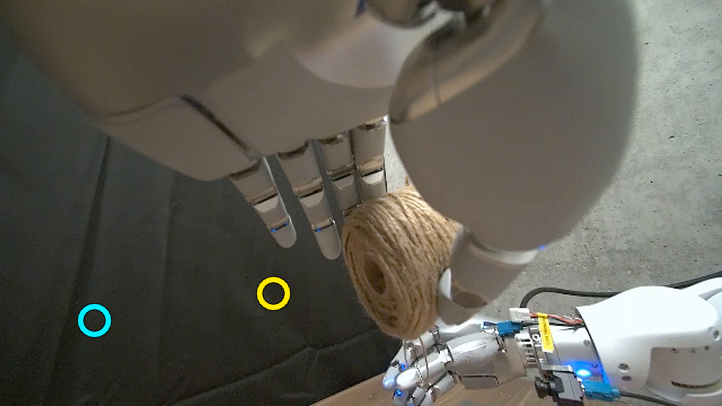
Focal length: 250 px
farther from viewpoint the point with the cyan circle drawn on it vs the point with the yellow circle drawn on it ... the point with the yellow circle drawn on it
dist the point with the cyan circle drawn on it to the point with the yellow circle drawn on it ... 263 mm
